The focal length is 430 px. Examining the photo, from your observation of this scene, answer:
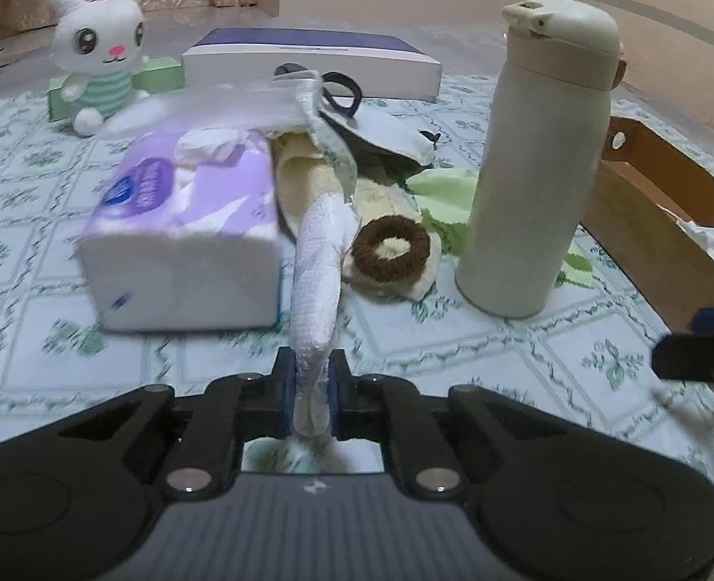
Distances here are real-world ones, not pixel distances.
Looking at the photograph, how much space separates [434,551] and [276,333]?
181mm

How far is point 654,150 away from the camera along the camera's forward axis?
0.430 meters

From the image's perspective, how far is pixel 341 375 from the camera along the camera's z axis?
11.6 cm

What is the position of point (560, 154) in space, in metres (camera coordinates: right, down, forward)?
(0.102, -0.064, 0.185)

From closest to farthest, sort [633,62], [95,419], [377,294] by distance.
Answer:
[95,419], [377,294], [633,62]

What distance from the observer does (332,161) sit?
0.242m

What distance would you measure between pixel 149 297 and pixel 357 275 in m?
0.121

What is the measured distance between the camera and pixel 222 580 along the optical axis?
0.135ft

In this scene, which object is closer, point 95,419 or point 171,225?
point 95,419

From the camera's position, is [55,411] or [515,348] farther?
[515,348]

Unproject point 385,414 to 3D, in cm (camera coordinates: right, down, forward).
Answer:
(0.7, 2.8, 9.2)

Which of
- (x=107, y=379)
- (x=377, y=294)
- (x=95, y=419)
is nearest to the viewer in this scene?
(x=95, y=419)

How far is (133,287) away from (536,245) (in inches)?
8.27

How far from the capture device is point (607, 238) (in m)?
0.316

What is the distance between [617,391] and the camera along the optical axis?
20.9 cm

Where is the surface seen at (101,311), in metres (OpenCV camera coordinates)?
(-0.128, 0.013, 0.187)

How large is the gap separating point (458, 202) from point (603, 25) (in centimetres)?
19.3

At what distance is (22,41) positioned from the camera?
105.8cm

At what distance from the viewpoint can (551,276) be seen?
0.239 metres

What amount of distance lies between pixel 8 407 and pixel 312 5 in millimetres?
1379

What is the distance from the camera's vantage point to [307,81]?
0.249 metres

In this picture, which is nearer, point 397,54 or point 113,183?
point 113,183

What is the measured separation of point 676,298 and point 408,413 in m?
0.275
